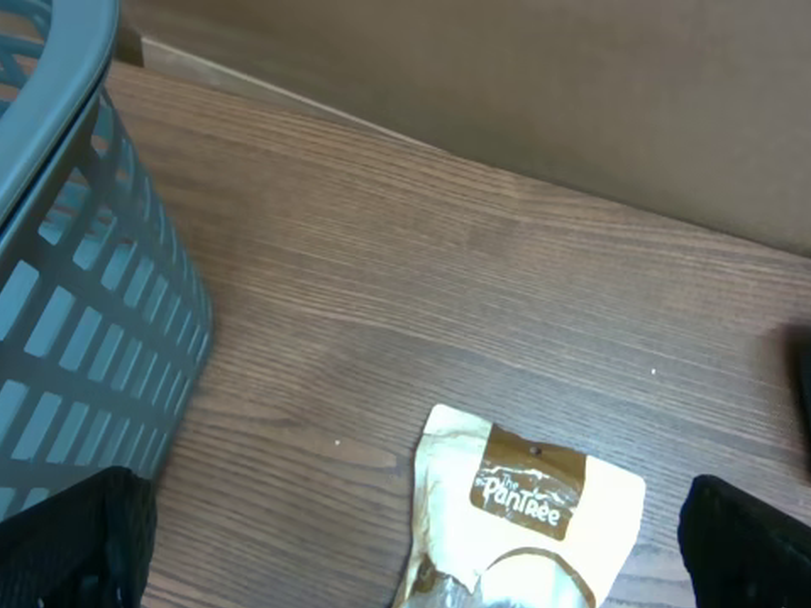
### To line the hand up with the brown snack bag near 529,508, how far left or right, and how far up or down?
8 centimetres right, 20 centimetres down

### From this vantage point, how far off is the brown snack bag near 529,508?
36 centimetres

